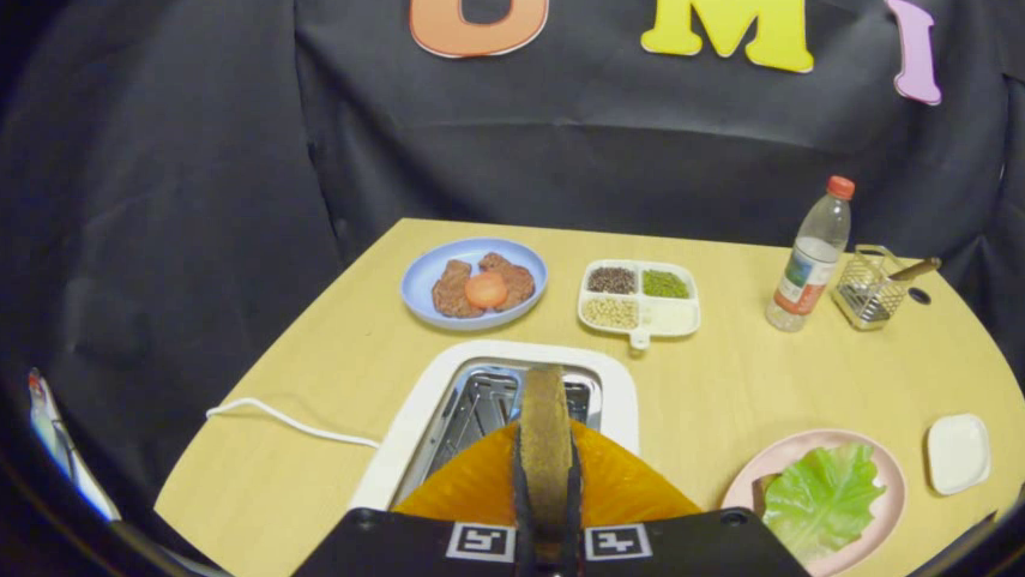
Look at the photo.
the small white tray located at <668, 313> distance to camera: 461 mm
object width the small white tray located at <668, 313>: 156 mm
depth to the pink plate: 260 mm
